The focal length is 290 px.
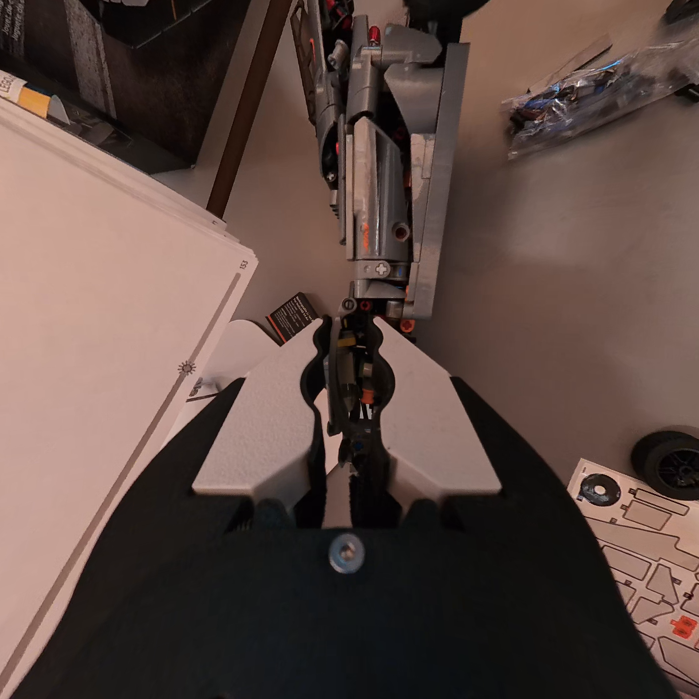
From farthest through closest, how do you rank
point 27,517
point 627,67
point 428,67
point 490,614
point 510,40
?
point 510,40
point 627,67
point 428,67
point 27,517
point 490,614

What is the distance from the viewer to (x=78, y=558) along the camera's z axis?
86mm

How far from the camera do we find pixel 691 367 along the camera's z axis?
7.64 inches

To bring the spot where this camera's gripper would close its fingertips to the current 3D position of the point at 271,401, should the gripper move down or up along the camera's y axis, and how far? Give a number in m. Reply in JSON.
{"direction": "down", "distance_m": 0.031}

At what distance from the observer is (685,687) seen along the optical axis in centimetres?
21.4

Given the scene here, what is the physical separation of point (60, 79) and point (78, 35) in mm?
27

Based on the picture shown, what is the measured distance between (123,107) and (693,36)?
370 mm

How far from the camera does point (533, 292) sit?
0.705ft

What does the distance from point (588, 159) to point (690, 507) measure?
0.812 feet

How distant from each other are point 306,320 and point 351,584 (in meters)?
0.222

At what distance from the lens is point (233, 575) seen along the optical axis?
4.7 centimetres

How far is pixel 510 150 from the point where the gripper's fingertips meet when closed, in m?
0.175

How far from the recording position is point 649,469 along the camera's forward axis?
19.5 cm

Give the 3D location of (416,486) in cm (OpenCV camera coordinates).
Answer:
(1.5, 3.1, 6.5)

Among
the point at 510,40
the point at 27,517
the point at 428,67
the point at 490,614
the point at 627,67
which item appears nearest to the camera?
the point at 490,614

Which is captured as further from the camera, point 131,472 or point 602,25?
point 602,25

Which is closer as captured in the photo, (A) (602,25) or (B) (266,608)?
(B) (266,608)

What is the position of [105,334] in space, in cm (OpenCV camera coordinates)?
(-9.3, -0.6, 11.2)

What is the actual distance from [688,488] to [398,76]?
0.291m

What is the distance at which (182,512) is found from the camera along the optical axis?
0.193ft

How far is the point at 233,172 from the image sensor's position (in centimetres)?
27.2

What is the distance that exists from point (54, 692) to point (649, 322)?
0.294 meters

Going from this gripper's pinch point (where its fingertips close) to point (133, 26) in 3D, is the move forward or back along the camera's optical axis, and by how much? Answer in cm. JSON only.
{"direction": "forward", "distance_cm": 4.1}

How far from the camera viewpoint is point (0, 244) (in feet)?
0.348

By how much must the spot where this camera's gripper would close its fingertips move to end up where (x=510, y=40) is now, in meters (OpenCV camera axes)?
(0.110, -0.196, 0.049)

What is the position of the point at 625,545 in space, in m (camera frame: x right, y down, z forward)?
(0.203, 0.145, 0.216)

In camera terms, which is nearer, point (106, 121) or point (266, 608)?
point (266, 608)
